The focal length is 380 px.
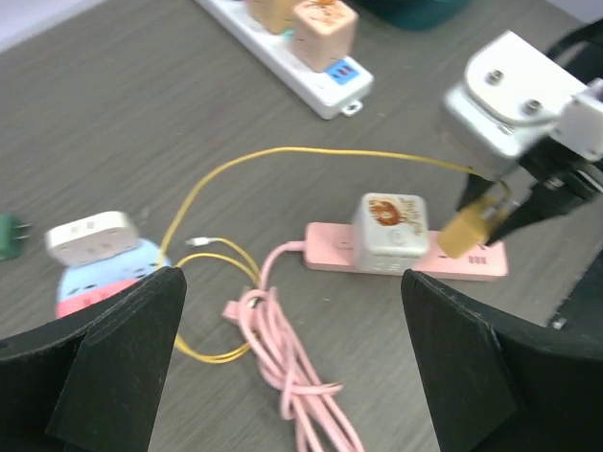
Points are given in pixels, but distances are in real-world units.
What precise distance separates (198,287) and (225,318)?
5.1 centimetres

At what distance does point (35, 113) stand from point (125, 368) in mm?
481

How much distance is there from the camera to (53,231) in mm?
301

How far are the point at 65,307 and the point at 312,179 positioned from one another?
0.894ft

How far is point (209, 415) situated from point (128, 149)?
0.991 feet

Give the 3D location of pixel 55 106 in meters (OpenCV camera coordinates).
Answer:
(-0.302, -0.146, 0.456)

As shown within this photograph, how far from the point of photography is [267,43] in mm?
475

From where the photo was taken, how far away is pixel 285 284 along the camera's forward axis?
380 millimetres

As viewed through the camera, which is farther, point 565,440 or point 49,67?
point 49,67

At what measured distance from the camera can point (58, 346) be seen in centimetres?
7.1

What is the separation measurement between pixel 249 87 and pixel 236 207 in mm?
172

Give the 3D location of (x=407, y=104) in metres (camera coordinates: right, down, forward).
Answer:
(0.137, -0.156, 0.484)

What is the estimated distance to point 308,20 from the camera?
41.1 centimetres

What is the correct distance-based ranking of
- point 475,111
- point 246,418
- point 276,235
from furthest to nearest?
point 276,235
point 246,418
point 475,111

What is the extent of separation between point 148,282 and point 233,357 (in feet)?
0.818

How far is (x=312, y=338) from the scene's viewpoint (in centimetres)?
36.0

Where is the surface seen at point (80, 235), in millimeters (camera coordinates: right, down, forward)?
(-178, 7, 300)

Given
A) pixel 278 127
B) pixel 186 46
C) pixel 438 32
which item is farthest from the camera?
pixel 438 32

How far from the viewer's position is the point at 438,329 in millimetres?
109

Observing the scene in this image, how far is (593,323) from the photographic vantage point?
1.237ft

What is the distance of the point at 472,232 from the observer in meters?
0.284

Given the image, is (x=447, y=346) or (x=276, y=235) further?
(x=276, y=235)

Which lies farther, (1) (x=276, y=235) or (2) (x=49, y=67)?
(2) (x=49, y=67)
